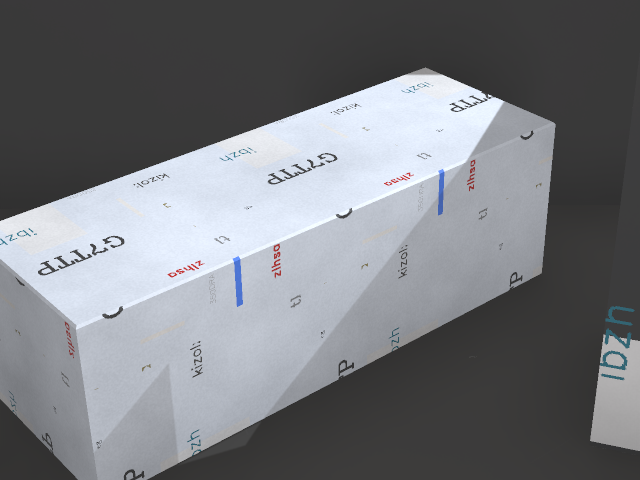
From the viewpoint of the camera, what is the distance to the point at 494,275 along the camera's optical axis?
47.7 centimetres

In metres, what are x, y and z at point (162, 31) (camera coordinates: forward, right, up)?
(0.507, -0.065, 0.087)

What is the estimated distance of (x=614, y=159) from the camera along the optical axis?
53.5cm

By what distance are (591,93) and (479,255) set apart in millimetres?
103

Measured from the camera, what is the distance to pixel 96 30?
0.507 metres

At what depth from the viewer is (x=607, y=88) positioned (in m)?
0.518

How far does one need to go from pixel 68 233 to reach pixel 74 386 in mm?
55

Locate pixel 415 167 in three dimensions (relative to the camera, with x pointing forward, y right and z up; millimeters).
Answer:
(433, 34, 26)

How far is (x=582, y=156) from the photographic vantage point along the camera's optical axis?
534mm

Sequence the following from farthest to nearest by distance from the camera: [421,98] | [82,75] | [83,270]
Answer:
[82,75] > [421,98] > [83,270]

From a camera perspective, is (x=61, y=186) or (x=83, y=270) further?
(x=61, y=186)

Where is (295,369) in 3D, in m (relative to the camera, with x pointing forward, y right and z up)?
(0.422, -0.008, -0.045)

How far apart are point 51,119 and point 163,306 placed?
0.187 metres

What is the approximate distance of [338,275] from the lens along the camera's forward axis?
41.7cm

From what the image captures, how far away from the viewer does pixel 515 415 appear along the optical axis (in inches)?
16.61

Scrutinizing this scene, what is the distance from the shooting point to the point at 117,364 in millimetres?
368

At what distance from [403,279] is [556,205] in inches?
5.27

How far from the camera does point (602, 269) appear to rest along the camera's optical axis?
1.644ft

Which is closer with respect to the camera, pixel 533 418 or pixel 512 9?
pixel 533 418

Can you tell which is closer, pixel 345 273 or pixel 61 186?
pixel 345 273

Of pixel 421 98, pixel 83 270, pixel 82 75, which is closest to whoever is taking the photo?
pixel 83 270

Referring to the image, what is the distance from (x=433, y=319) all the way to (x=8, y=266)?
16.4cm

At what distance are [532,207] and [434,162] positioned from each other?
5.9 cm
